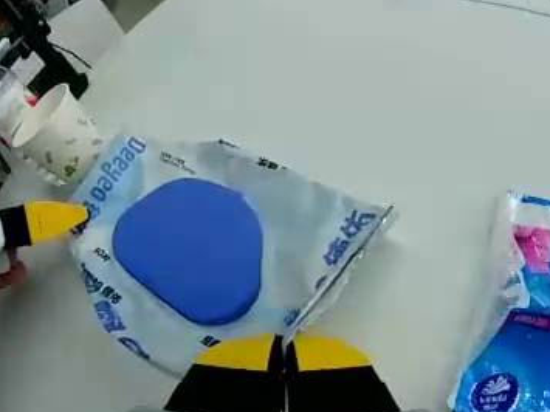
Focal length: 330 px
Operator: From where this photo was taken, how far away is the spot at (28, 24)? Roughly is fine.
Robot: ~16in
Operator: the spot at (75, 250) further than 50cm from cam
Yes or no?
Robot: No
